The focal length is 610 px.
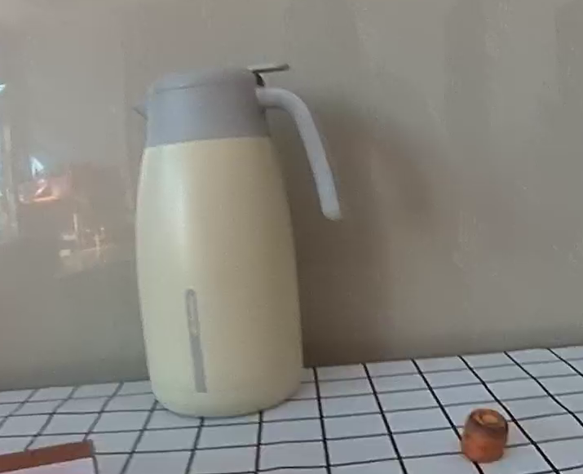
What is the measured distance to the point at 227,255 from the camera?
45.4cm

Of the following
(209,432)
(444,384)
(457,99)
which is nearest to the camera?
(209,432)

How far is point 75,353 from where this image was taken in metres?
0.603

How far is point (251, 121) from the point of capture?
0.468 metres

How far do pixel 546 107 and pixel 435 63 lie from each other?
0.123 m

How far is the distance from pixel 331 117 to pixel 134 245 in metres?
0.227

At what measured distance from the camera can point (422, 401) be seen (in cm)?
46.3

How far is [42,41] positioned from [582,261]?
0.606 meters

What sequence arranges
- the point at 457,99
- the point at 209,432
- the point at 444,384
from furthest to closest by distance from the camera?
the point at 457,99, the point at 444,384, the point at 209,432

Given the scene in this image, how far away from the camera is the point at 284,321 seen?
48.5cm

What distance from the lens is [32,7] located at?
1.887ft

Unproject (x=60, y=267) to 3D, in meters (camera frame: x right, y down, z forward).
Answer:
(-0.237, 0.022, 0.597)

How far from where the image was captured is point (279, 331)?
47.7cm

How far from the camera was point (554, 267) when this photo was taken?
592 mm

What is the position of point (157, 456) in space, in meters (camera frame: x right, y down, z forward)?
(-0.097, 0.149, 0.403)

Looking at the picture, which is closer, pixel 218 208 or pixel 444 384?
pixel 218 208

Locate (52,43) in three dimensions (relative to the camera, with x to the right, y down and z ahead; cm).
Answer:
(-24.7, -20.8, 57.8)

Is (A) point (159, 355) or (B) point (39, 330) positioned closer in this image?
(A) point (159, 355)

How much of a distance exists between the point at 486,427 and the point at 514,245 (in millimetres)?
282

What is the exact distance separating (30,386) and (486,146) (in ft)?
1.751

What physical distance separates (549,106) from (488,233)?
15.0cm

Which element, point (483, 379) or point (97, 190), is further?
point (97, 190)

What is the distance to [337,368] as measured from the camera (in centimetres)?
56.1
